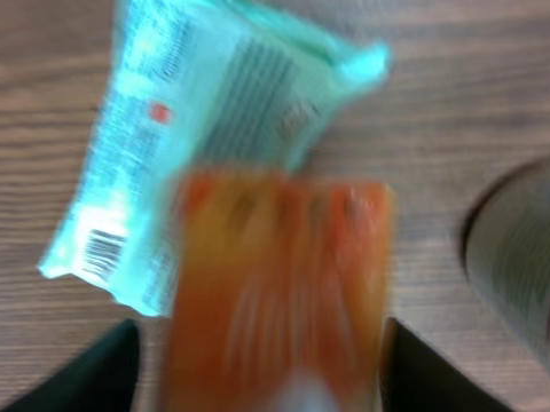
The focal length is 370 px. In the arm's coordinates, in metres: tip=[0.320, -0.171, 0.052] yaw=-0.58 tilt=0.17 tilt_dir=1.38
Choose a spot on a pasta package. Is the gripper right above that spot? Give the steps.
Pasta package: pixel (276, 337)
Where the gripper would land: (249, 338)
Offset right in the picture ≈ 0.007 m
Offset up in the picture ≈ 0.015 m
Picture right, in the arm's axes = (cos(yaw), sin(yaw)) = (cos(-0.58), sin(-0.58)) = (0.836, -0.548)
Picture up, in the arm's axes = (-sin(yaw), cos(yaw)) = (0.548, 0.836)
Move = offset right * picture right + offset up * picture up = 0.007 * (0.836, -0.548) + 0.015 * (0.548, 0.836) = (0.014, 0.009) m
New position = tip + move = (0.320, -0.171) + (0.014, 0.009) = (0.334, -0.162) m
Distance to move = sqrt(0.014^2 + 0.009^2) = 0.017 m
Lined up (within 0.02 m)? 0.017 < 0.02, so yes
